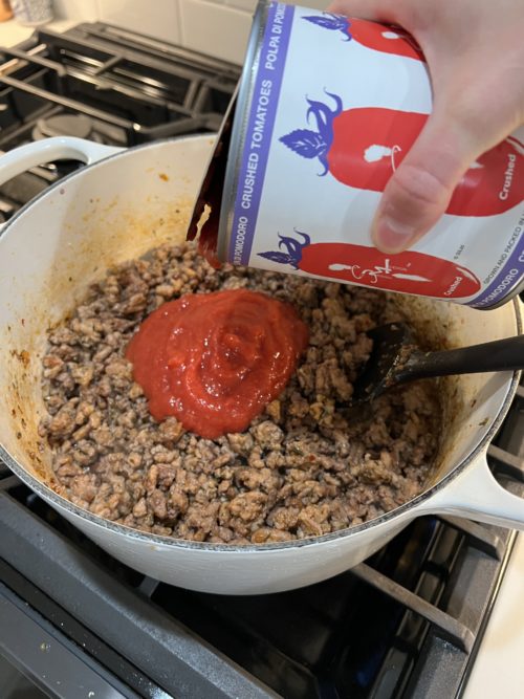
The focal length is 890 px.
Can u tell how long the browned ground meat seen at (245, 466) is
In the real world, the longest dimension of the browned ground meat seen at (245, 466) is about 8.9 inches.
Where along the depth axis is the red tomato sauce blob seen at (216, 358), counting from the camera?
In this image, the depth of the red tomato sauce blob seen at (216, 358) is roughly 20.7 inches.
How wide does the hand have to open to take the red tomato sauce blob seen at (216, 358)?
The estimated width of the red tomato sauce blob seen at (216, 358) is 3.3 inches.
